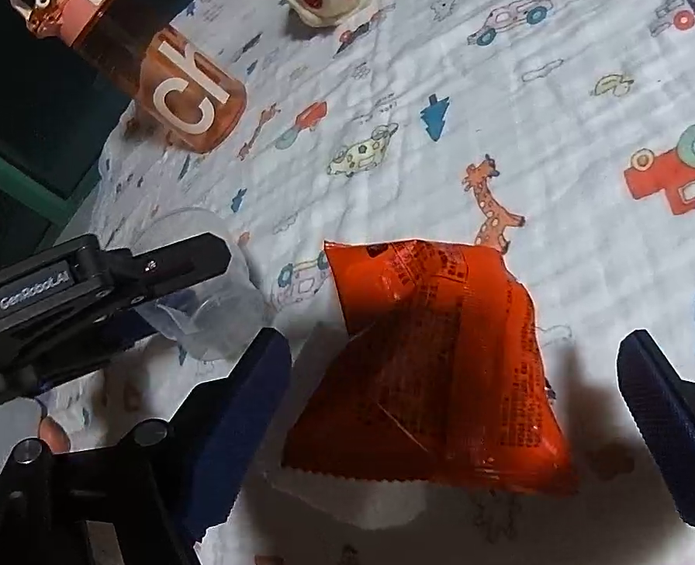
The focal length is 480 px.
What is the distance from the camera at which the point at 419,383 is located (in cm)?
13.6

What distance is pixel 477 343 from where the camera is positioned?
0.14 m

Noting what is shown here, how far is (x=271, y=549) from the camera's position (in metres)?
0.20

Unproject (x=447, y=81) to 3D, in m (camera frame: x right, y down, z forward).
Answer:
(0.052, -0.108, 0.238)

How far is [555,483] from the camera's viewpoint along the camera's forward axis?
12.6 cm

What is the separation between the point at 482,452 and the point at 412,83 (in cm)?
21.1

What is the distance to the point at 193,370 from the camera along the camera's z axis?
0.977 feet

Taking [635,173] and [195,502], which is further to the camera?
[635,173]

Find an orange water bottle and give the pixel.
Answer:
[140, 64]

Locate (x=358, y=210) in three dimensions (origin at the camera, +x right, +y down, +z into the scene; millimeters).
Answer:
(6, -37, 245)

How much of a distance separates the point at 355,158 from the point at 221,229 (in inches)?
4.76

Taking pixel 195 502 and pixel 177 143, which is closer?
pixel 195 502

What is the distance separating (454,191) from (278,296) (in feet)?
0.37

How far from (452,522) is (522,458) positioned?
0.148 feet

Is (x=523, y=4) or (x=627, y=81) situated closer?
(x=627, y=81)

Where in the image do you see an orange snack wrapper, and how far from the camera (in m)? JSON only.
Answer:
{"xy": [443, 374], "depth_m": 0.137}

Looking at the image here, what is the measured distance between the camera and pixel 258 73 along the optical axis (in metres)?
0.42

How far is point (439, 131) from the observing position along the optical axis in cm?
22.8

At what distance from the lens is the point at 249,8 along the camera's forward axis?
0.50 meters
